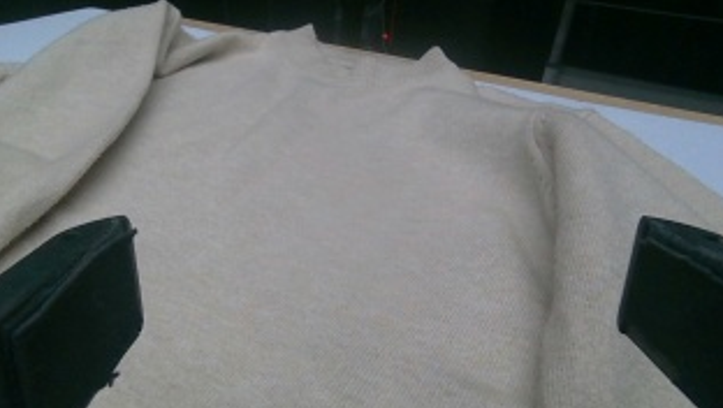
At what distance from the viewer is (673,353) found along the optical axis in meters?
0.080

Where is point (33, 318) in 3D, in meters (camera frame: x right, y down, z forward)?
(-0.040, 0.014, 0.060)

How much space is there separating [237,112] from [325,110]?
62 millimetres

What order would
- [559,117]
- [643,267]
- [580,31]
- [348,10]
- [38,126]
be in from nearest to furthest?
1. [643,267]
2. [559,117]
3. [38,126]
4. [580,31]
5. [348,10]

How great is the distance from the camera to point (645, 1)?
1455mm

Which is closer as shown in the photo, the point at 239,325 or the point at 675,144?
the point at 239,325

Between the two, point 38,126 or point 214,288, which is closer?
point 214,288

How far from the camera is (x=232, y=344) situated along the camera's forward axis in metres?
0.172

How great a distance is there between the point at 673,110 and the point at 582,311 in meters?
0.348

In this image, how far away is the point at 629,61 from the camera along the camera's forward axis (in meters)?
1.542

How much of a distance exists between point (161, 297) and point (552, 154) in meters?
0.183

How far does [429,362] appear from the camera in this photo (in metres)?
0.169

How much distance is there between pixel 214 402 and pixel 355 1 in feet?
6.191

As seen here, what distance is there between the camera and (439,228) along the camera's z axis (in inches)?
9.45

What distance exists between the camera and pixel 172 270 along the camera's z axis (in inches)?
8.01

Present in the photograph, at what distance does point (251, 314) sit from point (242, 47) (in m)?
0.350

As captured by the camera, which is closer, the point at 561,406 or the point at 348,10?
the point at 561,406

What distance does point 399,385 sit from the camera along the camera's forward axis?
6.32 inches

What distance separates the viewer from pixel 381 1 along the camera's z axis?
1919 millimetres

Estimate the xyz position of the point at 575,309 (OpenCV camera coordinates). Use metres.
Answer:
(0.068, 0.034, 0.163)

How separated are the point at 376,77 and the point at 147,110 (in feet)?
0.601

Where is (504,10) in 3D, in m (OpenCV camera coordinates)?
(0.457, -0.623, 1.660)

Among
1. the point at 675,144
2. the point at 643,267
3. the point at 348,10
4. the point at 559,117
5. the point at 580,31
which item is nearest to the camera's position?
the point at 643,267
